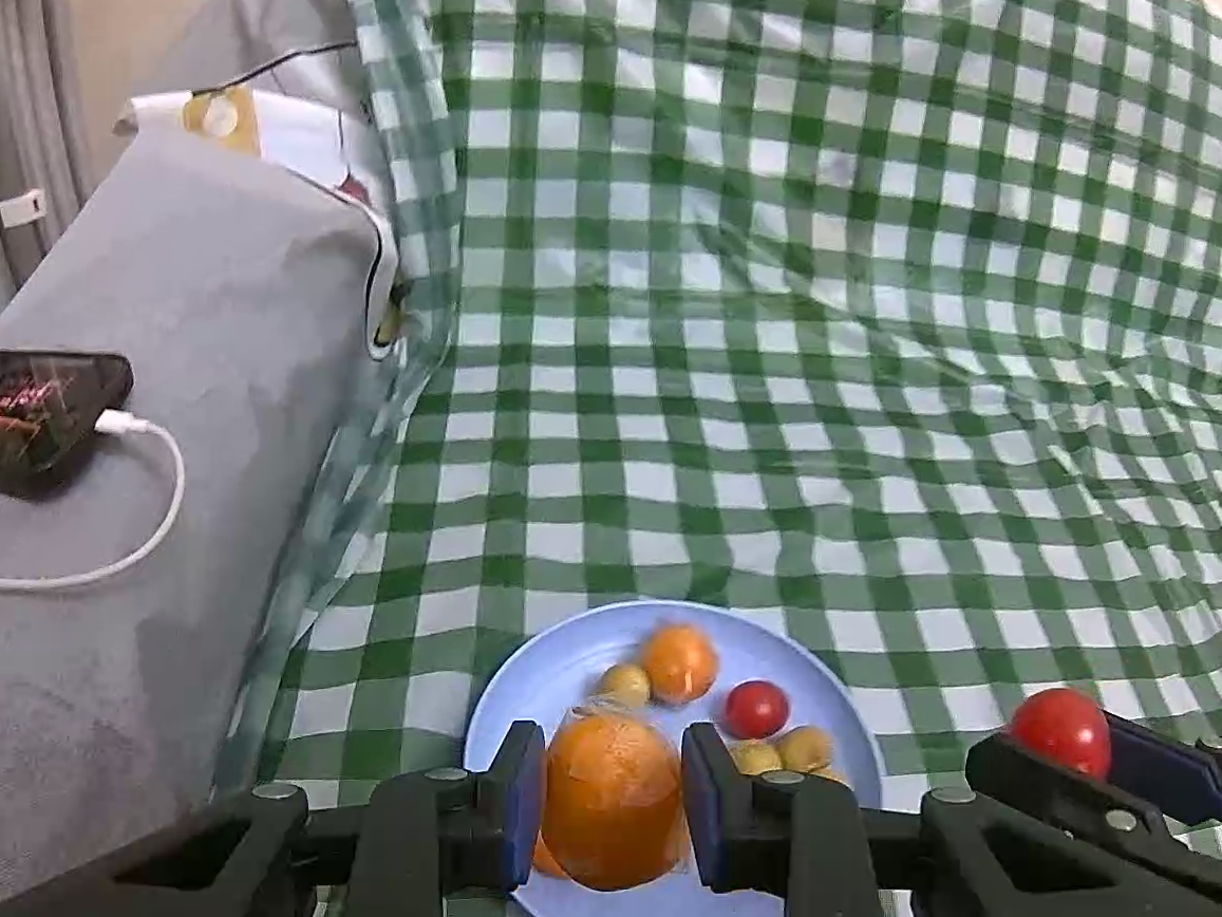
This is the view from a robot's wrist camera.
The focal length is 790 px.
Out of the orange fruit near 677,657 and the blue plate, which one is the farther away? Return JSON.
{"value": "orange fruit"}
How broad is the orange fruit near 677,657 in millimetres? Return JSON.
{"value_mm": 34}
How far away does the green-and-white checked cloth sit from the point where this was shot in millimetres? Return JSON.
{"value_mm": 646}
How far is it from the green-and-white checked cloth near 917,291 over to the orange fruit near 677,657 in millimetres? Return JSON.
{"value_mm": 458}
